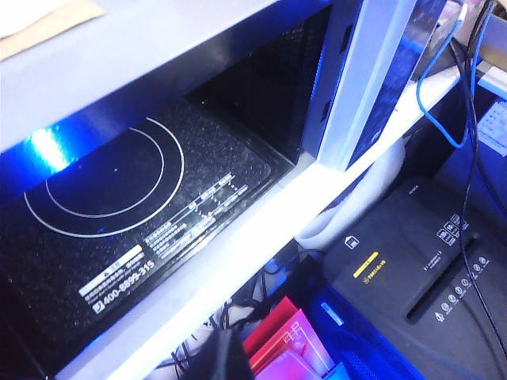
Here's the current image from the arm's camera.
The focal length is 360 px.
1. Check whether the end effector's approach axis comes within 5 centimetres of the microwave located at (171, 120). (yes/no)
No
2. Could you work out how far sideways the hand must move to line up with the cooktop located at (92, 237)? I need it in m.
0.149 metres left
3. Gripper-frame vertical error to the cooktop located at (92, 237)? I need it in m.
0.122 metres down
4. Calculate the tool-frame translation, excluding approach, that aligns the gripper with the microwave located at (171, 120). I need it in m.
0.096 metres left / 0.051 metres down
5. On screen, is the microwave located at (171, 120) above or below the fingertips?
Above
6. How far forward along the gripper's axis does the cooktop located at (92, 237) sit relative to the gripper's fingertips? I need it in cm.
Approximately 20.7 centimetres
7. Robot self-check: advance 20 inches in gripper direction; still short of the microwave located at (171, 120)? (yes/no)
No
